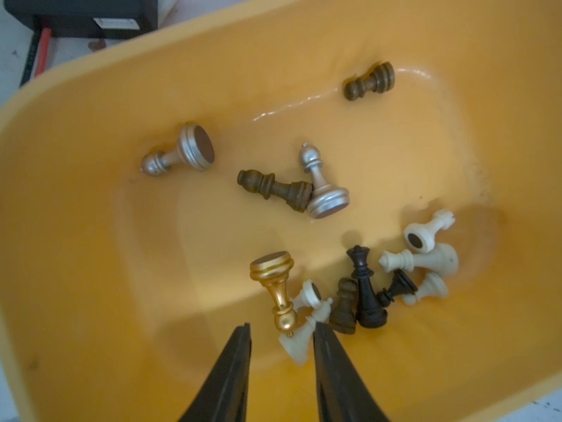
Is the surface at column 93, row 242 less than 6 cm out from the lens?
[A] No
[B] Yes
[A] No
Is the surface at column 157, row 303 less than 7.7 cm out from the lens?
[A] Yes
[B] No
[B] No
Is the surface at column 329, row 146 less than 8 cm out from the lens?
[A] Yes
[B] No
[B] No
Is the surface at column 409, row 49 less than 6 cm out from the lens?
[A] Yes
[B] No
[B] No
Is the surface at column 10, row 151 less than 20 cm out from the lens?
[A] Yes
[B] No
[A] Yes
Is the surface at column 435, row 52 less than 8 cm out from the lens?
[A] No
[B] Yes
[A] No
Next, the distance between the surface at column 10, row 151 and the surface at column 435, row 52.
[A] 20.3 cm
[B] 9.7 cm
[A] 20.3 cm
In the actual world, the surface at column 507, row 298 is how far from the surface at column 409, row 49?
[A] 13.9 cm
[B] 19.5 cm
[A] 13.9 cm
